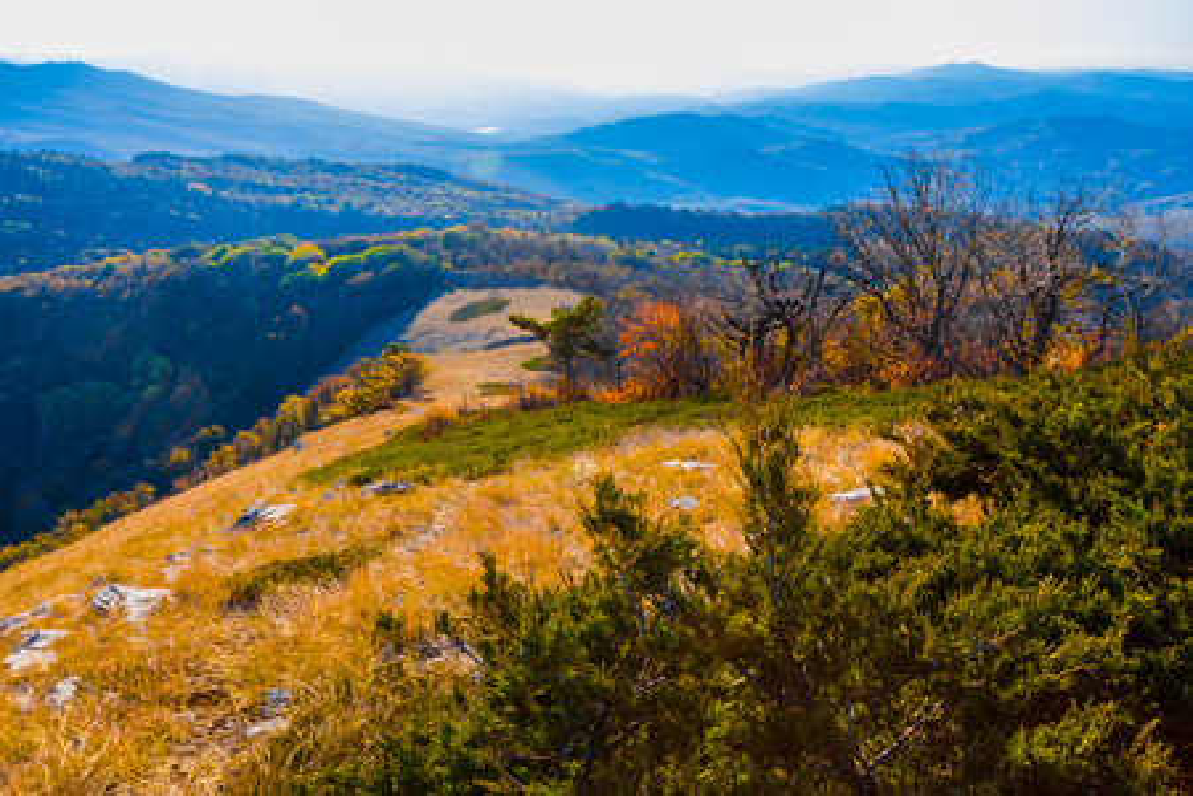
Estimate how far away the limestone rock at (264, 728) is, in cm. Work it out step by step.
Opposite edges: (245, 731), (288, 722)
True size ≈ 29.7 cm
Size in pixels = sqrt((288 - 245)^2 + (731 - 722)^2) = 44 px
Focal length ≈ 620 px
Distance = focal length * true size / size in pixels = 620 * 29.7 / 44 = 418.5 cm
